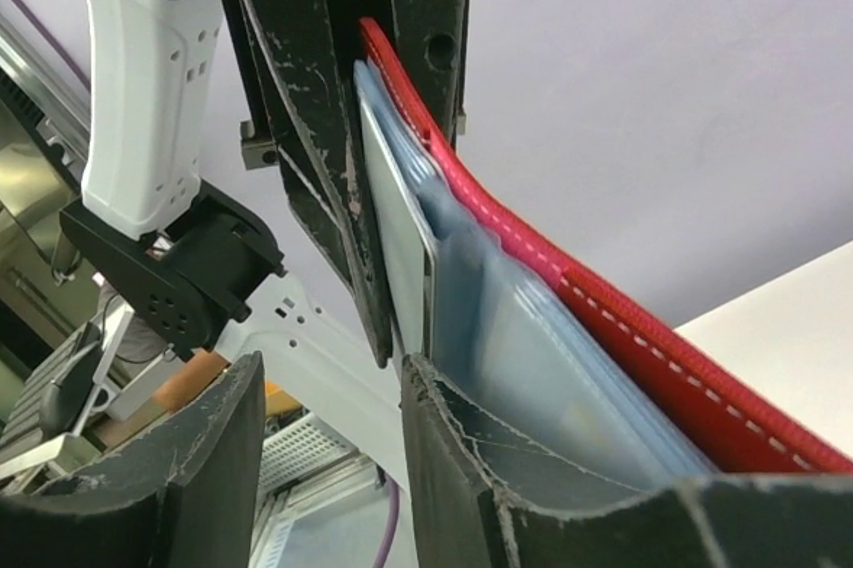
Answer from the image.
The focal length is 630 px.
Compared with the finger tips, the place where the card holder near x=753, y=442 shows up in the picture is lower.
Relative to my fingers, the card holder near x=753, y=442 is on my right.
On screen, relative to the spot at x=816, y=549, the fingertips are higher.
